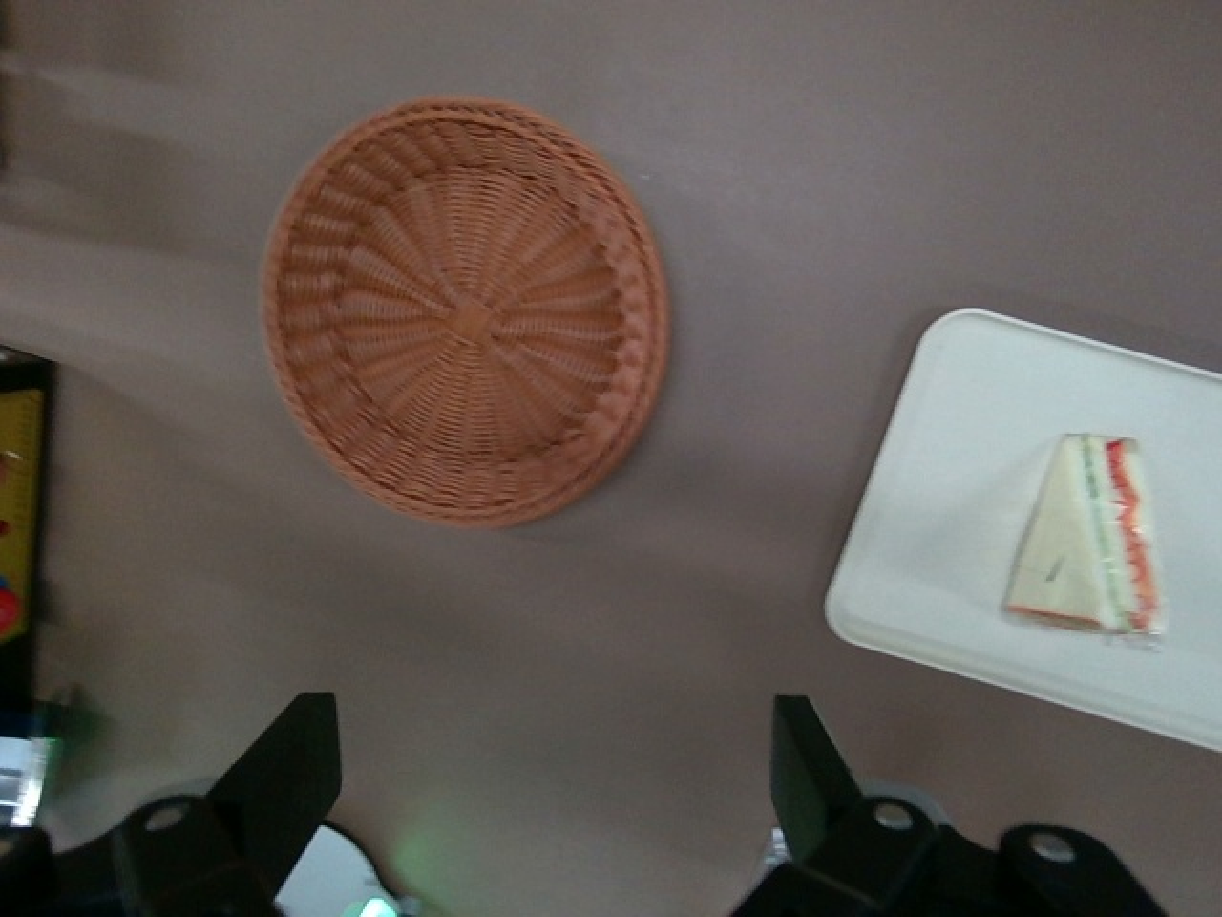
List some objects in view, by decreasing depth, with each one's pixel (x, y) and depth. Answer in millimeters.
1. black and yellow box: [27, 381]; 598 mm
2. white tray: [923, 572]; 566 mm
3. brown wicker basket: [466, 310]; 552 mm

